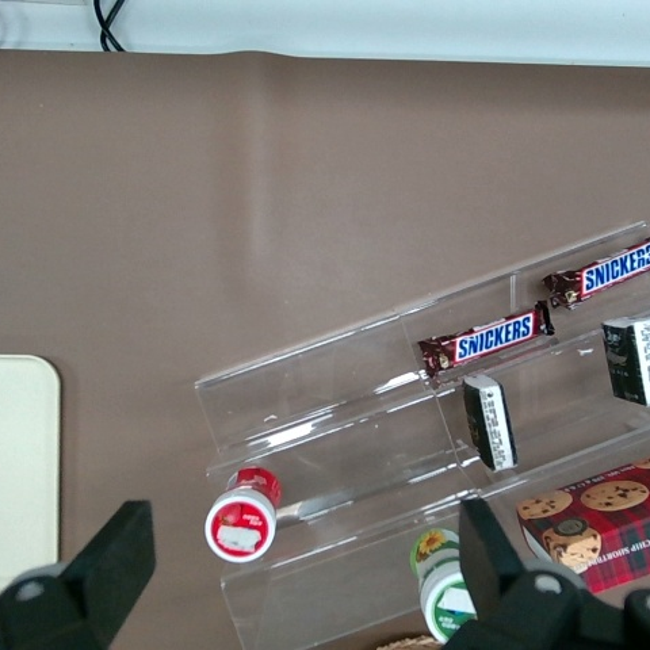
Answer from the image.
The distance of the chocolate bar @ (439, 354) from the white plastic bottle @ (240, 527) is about 229 mm.
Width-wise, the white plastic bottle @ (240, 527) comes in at 51 mm.
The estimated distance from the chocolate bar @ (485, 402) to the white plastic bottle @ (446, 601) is 155 mm.
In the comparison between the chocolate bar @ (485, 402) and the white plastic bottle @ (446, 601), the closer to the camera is the white plastic bottle.
